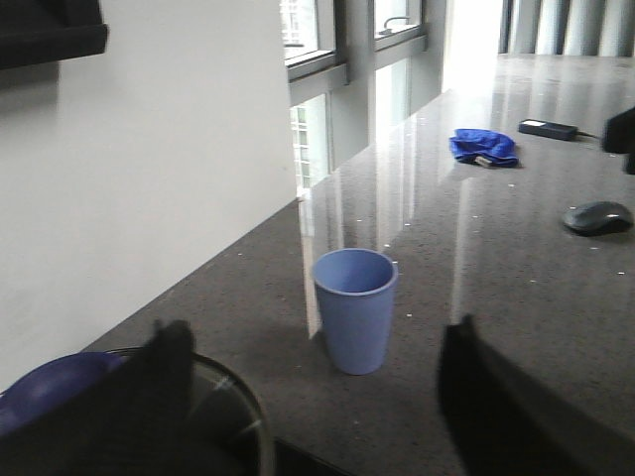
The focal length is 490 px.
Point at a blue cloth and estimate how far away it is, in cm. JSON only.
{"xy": [483, 148], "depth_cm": 101.2}
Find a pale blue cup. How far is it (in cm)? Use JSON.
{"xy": [354, 308], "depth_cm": 43.1}
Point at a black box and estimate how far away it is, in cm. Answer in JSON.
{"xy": [548, 128], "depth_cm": 113.5}
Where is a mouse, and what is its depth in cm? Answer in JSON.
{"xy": [597, 217], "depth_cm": 71.1}
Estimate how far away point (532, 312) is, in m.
0.562
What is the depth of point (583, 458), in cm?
6.0
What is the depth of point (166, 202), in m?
0.593
